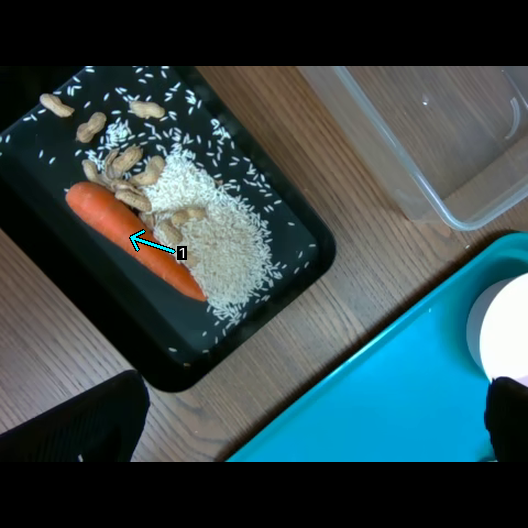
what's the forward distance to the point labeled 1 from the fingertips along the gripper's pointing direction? Approx. 195mm.
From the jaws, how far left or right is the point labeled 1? Left: 150mm.
